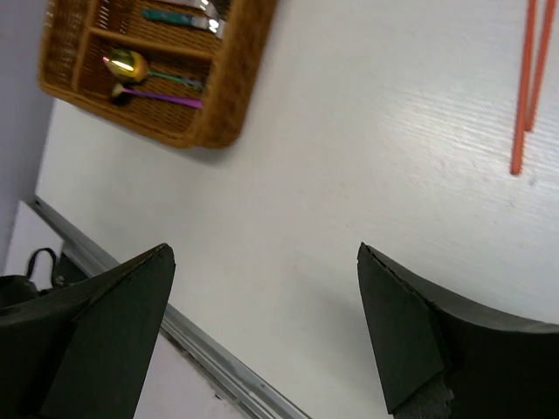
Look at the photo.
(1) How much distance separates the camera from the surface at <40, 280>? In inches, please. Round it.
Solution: Around 25in.
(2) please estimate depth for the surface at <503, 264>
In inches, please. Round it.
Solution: Around 10in.
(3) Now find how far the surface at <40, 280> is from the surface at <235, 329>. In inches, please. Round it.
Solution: Around 18in.
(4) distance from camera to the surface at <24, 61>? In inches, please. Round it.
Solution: Around 24in.
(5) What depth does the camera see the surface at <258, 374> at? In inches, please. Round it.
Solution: Around 15in.
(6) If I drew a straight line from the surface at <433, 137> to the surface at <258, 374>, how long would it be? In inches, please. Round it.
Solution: Around 12in.
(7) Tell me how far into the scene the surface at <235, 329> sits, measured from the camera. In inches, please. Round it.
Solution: Around 16in.
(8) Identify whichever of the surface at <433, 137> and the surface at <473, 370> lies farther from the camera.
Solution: The surface at <433, 137>.
